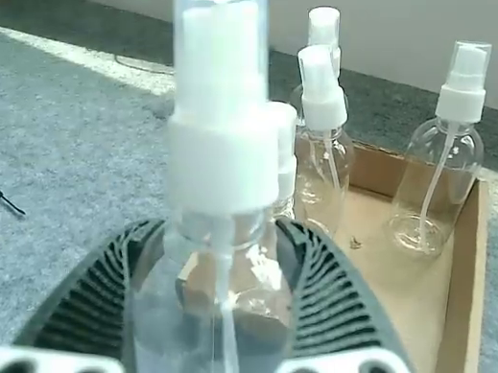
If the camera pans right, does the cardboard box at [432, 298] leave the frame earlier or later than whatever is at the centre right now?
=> later
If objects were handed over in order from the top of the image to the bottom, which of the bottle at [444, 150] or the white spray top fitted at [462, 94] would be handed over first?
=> the white spray top fitted
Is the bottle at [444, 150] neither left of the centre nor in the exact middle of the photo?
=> yes
